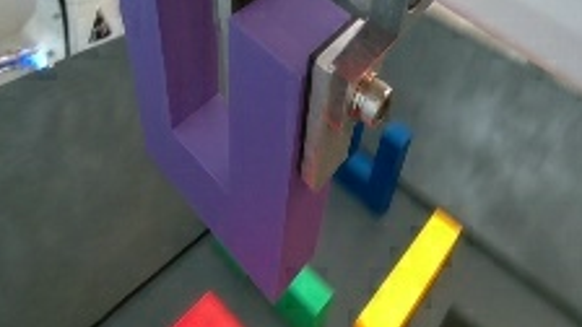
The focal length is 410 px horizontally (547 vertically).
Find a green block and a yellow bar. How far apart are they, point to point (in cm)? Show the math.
Green block: at (305, 302), depth ≈ 43.6 cm
Yellow bar: at (380, 320), depth ≈ 44.0 cm
Difference across the image ≈ 8.4 cm
Depth difference = 44.0 - 43.6 = 0.4 cm
Distance = sqrt(difference across the image^2 + depth difference^2) = sqrt(8.4^2 + 0.4^2) = 8.4 cm
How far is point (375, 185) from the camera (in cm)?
57.4
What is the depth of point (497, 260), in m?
0.56
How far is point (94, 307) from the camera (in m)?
0.43
